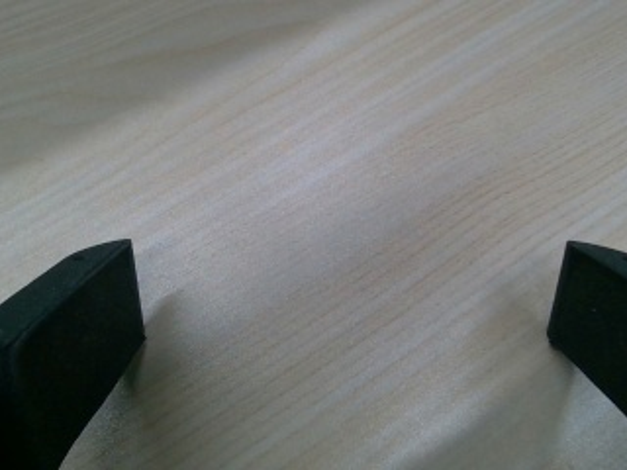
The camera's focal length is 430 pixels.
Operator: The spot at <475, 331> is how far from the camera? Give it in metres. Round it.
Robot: approximately 0.14 metres
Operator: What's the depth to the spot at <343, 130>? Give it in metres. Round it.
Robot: approximately 0.17 metres
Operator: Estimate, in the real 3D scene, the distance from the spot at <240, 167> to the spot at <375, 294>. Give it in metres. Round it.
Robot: approximately 0.07 metres
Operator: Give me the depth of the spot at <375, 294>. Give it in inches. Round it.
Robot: approximately 6 inches
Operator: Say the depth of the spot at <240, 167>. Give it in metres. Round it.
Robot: approximately 0.16 metres
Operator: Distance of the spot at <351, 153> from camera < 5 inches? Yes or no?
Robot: no
